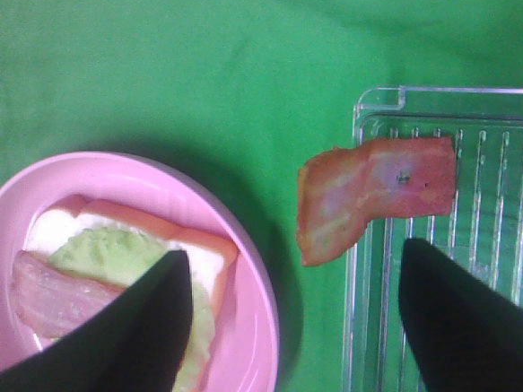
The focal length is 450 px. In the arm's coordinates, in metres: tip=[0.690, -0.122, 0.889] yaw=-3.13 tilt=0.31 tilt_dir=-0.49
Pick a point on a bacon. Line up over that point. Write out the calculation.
Bacon: at (52, 301)
Spot straight below the gripper: (322, 213)
Offset right in the picture ≈ -0.174 m
Offset up in the picture ≈ -0.089 m
Picture right, in the arm's axes = (cos(yaw), sin(yaw)) = (cos(-3.13), sin(-3.13)) = (-1.000, -0.012)
Picture up, in the arm's axes = (-sin(yaw), cos(yaw)) = (0.012, -1.000)
Move = offset right × picture right + offset up × picture up = -0.174 × (-1.000, -0.012) + (-0.089) × (0.012, -1.000) = (0.173, 0.091) m
New position = tip + move = (0.690, -0.122) + (0.173, 0.091) = (0.863, -0.031) m
Length of the move = √(0.173² + 0.091²) = 0.195 m
Lined up to begin with (within 0.02 m)? 0.195 ≥ 0.02, so no
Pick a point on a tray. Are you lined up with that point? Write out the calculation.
Tray: at (507, 230)
Spot straight below the gripper: (322, 213)
Offset right in the picture ≈ 0.085 m
Offset up in the picture ≈ -0.031 m
Picture right, in the arm's axes = (cos(yaw), sin(yaw)) = (cos(-3.13), sin(-3.13)) = (-1.000, -0.012)
Picture up, in the arm's axes = (-sin(yaw), cos(yaw)) = (0.012, -1.000)
Move = offset right × picture right + offset up × picture up = 0.085 × (-1.000, -0.012) + (-0.031) × (0.012, -1.000) = (-0.085, 0.030) m
New position = tip + move = (0.690, -0.122) + (-0.085, 0.030) = (0.605, -0.092) m
Length of the move = √((-0.085)² + 0.030²) = 0.090 m
Lined up (within 0.02 m)? 0.090 ≥ 0.02, so no
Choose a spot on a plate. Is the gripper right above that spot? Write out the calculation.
Plate: at (136, 181)
Spot straight below the gripper: (322, 213)
Offset right in the picture ≈ -0.132 m
Offset up in the picture ≈ -0.017 m (measured parallel to the ground, though from here the point appears above the landing spot)
Picture right, in the arm's axes = (cos(yaw), sin(yaw)) = (cos(-3.13), sin(-3.13)) = (-1.000, -0.012)
Picture up, in the arm's axes = (-sin(yaw), cos(yaw)) = (0.012, -1.000)
Move = offset right × picture right + offset up × picture up = -0.132 × (-1.000, -0.012) + (-0.017) × (0.012, -1.000) = (0.132, 0.019) m
New position = tip + move = (0.690, -0.122) + (0.132, 0.019) = (0.822, -0.103) m
Length of the move = √(0.132² + 0.019²) = 0.133 m
Lined up (within 0.02 m)? 0.133 ≥ 0.02, so no
